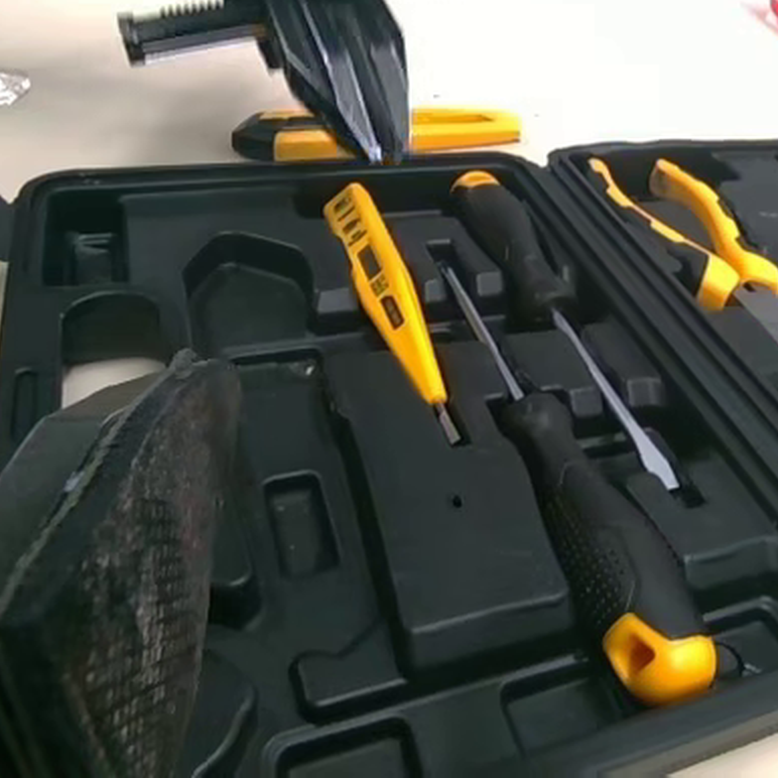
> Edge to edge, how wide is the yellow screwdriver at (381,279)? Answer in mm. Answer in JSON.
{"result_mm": 15}
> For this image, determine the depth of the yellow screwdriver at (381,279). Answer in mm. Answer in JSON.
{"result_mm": 255}
